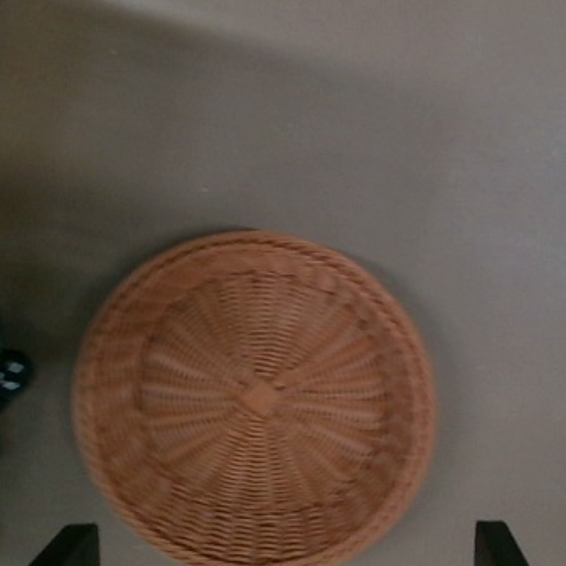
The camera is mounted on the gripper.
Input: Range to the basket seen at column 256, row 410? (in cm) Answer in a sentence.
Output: From where the picture was taken, the basket seen at column 256, row 410 is about 56.2 centimetres away.
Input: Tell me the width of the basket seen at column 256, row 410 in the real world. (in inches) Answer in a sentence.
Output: The basket seen at column 256, row 410 has a width of 11.5 inches.
